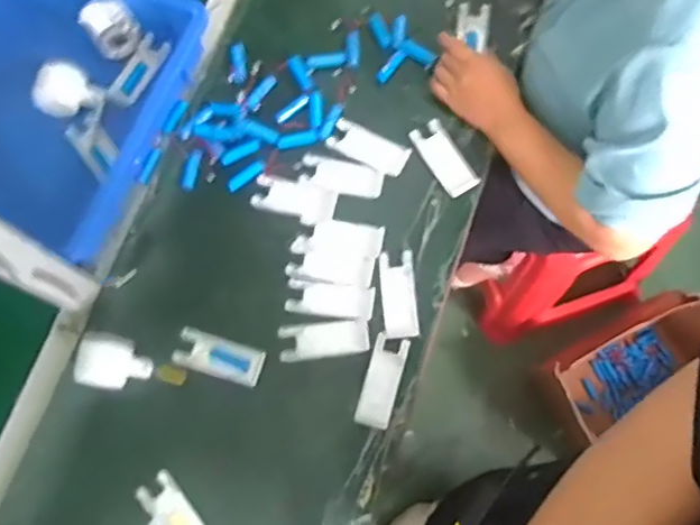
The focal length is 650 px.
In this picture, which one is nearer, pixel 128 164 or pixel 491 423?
pixel 128 164

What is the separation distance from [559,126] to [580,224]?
0.429 feet

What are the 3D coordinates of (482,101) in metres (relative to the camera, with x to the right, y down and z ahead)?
(0.170, -0.205, 0.829)

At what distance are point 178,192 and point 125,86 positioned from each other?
6.62 inches

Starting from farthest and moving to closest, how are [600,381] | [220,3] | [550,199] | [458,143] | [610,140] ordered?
[600,381]
[220,3]
[458,143]
[550,199]
[610,140]

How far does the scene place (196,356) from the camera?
79.7 centimetres

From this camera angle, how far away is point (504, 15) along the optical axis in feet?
3.029

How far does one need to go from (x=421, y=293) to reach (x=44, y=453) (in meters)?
0.483

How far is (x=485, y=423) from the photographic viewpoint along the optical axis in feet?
5.356

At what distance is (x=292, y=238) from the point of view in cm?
83.6

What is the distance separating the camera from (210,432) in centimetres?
78.4

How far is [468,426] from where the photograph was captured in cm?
163.6

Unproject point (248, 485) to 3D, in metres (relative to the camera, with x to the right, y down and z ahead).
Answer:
(-0.122, 0.267, 0.779)

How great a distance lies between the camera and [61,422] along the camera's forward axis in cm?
75.3

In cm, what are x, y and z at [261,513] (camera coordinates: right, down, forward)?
(-10.4, 29.7, 77.0)

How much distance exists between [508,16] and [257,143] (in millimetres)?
401

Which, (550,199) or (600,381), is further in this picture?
(600,381)

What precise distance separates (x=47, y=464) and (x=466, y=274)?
1008 mm

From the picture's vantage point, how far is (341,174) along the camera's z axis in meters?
0.854

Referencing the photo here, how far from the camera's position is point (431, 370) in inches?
64.48

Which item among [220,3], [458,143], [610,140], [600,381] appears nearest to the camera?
[610,140]

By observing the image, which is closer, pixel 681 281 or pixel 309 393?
pixel 309 393

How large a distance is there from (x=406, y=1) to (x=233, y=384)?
59.5 centimetres
